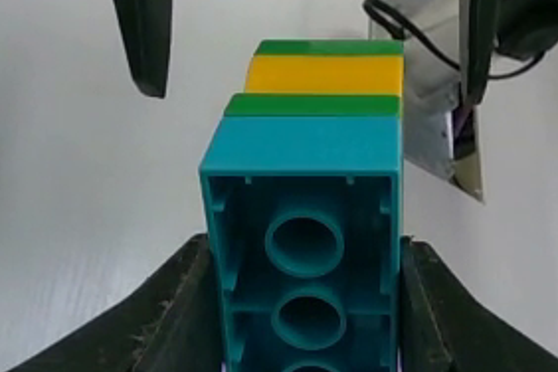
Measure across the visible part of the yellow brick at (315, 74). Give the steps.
True size: about 3.1 cm
Opposite edges: (248, 73), (402, 76)
Size in pixels = sqrt((402 - 248)^2 + (76 - 73)^2) = 154 px
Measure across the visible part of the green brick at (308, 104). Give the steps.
True size: about 3.1 cm
Opposite edges: (228, 104), (400, 104)
Size in pixels = 400 - 228 = 172 px
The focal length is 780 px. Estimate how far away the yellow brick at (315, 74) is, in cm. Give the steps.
Depth = focal length * true size / size in pixels = 780 * 3.1 / 154 = 15.7 cm
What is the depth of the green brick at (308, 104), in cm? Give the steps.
Depth = focal length * true size / size in pixels = 780 * 3.1 / 172 = 14.1 cm
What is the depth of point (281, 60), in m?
0.160
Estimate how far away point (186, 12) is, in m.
0.487
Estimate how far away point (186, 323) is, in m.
0.106
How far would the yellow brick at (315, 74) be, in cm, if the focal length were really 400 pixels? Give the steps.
Depth = focal length * true size / size in pixels = 400 * 3.1 / 154 = 8.1 cm
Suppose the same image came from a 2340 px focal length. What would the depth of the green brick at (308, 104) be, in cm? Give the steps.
Depth = focal length * true size / size in pixels = 2340 * 3.1 / 172 = 42.2 cm
